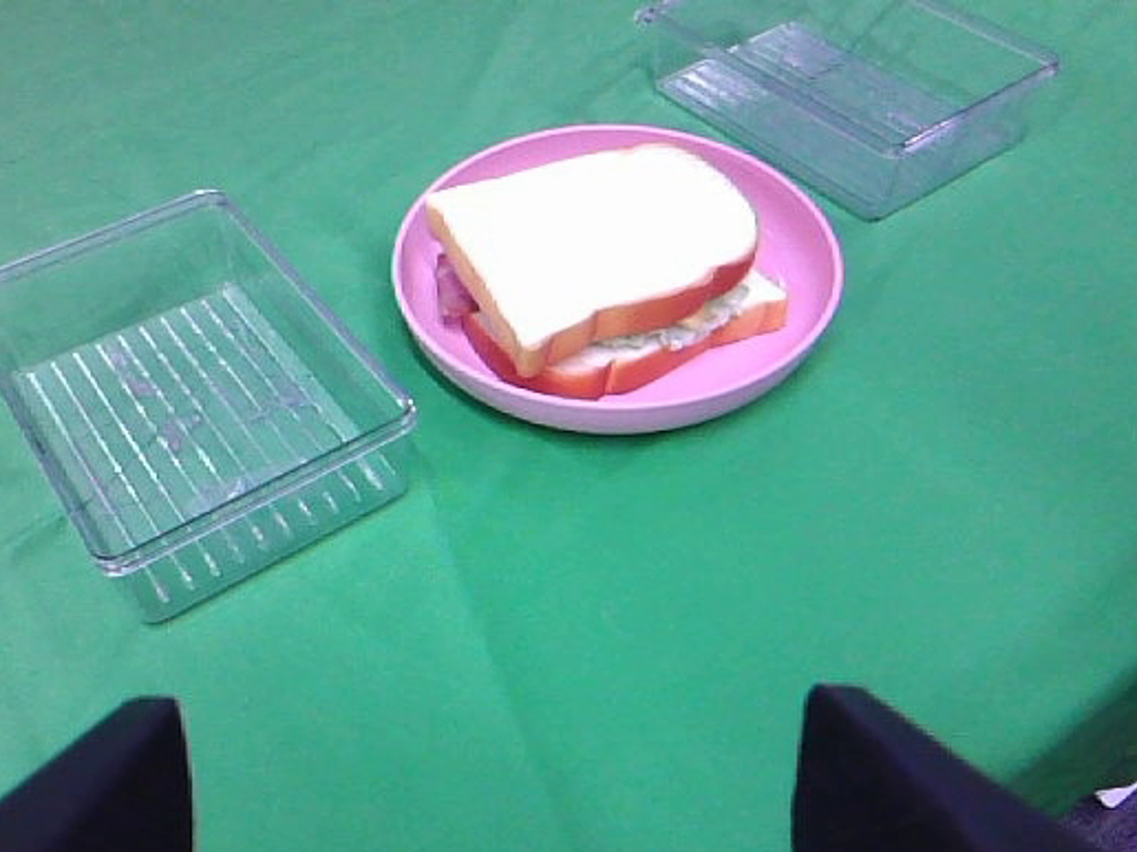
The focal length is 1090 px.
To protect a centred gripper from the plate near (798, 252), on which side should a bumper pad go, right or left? Right.
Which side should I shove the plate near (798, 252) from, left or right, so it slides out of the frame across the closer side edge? Left.
